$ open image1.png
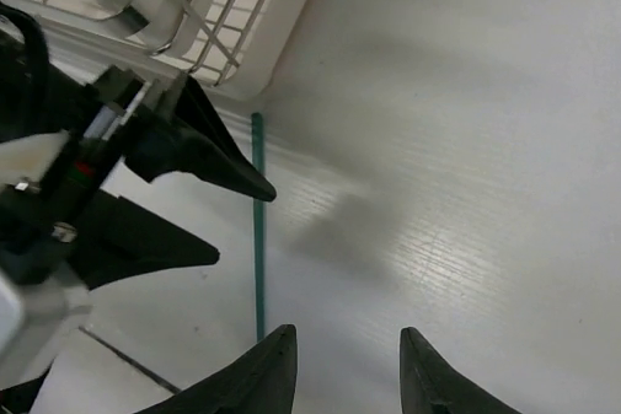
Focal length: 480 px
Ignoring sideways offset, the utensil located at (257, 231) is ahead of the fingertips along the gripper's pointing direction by 17 centimeters.
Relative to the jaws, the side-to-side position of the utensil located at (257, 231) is 7 centimeters left.
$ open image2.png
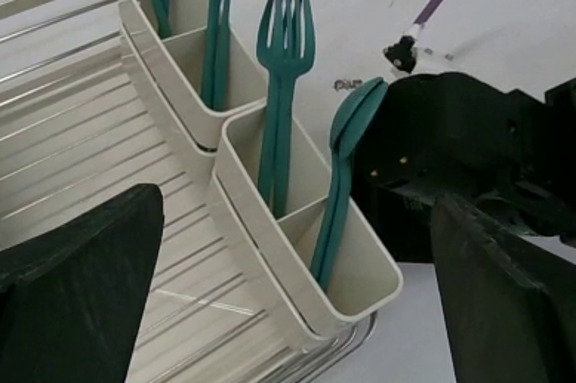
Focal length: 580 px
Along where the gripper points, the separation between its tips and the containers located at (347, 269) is 7 centimeters.
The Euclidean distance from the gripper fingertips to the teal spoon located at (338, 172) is 15 centimeters.
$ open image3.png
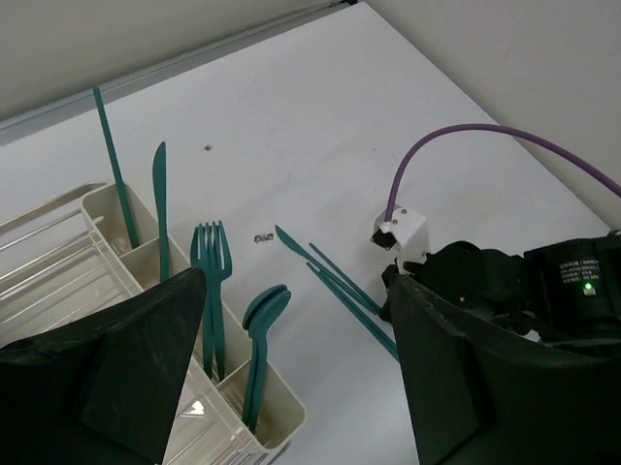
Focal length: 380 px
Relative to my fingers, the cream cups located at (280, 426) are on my left.
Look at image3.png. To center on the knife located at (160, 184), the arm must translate left.
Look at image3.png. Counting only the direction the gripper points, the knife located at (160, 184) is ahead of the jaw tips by 14 centimeters.
